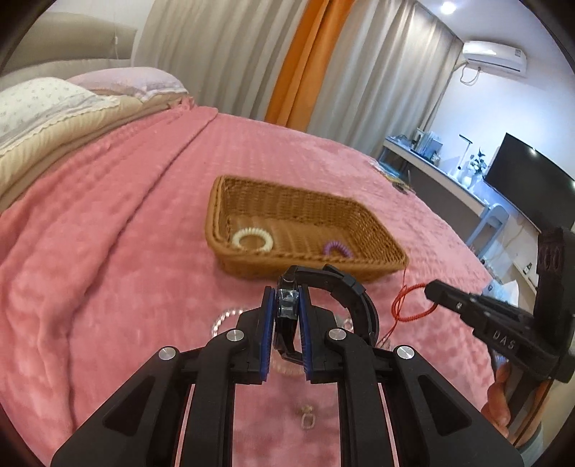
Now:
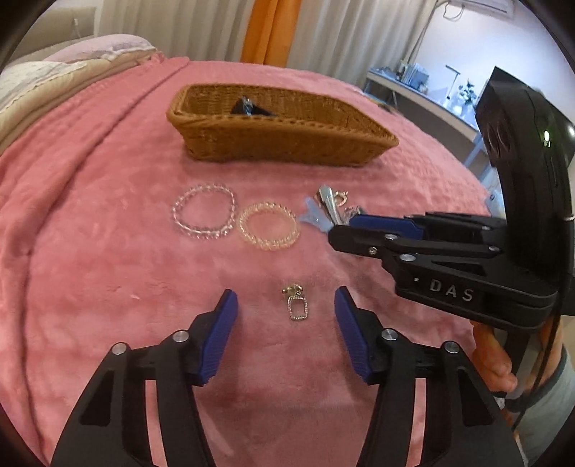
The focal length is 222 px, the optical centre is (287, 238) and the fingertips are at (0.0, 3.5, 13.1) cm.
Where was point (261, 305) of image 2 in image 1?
[279, 417]
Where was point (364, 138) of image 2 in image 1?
[379, 268]
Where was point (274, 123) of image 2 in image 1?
[304, 261]
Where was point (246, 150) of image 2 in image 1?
[274, 273]
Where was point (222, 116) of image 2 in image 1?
[259, 251]
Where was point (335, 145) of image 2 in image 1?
[353, 272]
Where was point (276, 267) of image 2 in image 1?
[294, 390]
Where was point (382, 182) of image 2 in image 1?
[387, 299]
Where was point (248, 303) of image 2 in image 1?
[272, 416]
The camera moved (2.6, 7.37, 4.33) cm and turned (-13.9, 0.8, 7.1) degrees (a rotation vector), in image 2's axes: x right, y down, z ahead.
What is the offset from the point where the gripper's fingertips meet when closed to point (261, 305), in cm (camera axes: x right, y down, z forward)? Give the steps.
Same point in image 1: (279, 417)
Lens distortion: too large to triangulate
Depth by eye ≈ 13.1 cm
Right of the camera ≈ -1.6 cm
Down from the camera ≈ 4.1 cm
From the fingertips = (right, down, depth) − fingertips = (-1.6, 4.1, 13.1) − (0.0, 3.5, 13.1) = (-1.6, 0.6, 0.0) cm
Would closing now pinch that exact spot? yes
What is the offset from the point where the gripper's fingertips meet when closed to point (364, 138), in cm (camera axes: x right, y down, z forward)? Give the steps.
Same point in image 1: (379, 268)
Lens distortion: too large to triangulate
Depth by eye ≈ 22.5 cm
Right of the camera ≈ 8.9 cm
Down from the camera ≈ -11.5 cm
From the fingertips = (right, down, depth) − fingertips = (8.9, -11.5, 22.5) − (0.0, 3.5, 13.1) = (8.9, -15.0, 9.4) cm
Would closing now pinch that exact spot? no
